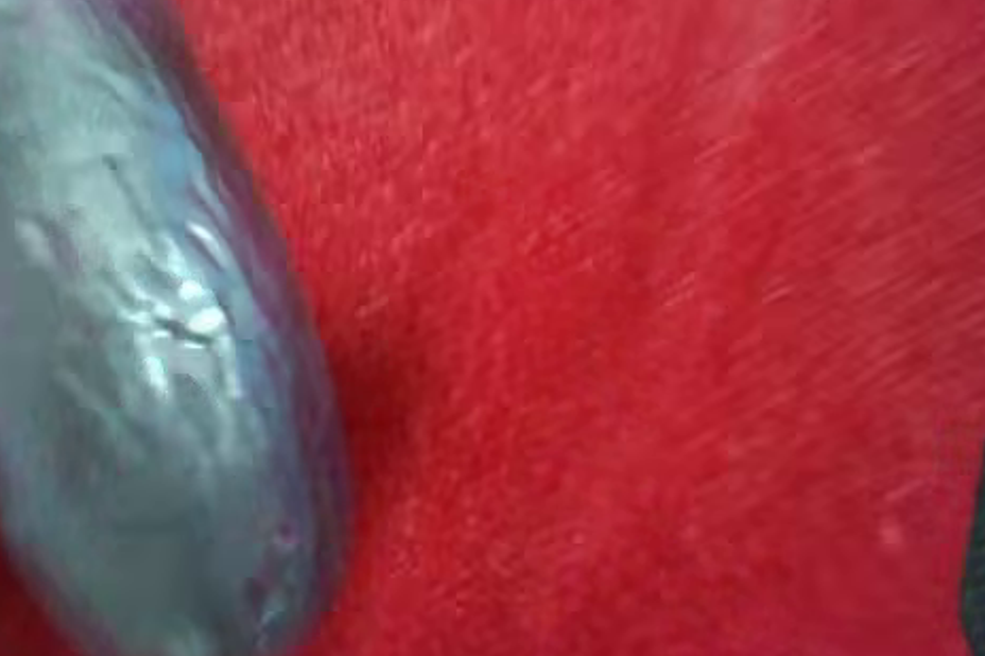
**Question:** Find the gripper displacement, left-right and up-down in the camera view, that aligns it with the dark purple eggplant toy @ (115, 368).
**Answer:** Left: 3.3 centimetres, then up: 0.7 centimetres.

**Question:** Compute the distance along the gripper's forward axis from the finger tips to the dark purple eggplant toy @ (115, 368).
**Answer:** 2.1 centimetres.

